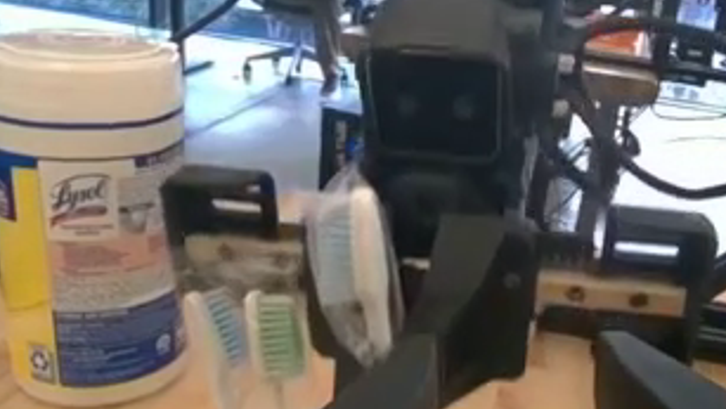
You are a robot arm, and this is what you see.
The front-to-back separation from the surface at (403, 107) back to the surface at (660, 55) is 167.0 cm.
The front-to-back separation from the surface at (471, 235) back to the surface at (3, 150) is 20.1 cm.
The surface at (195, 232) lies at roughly 27.7 cm from the camera.
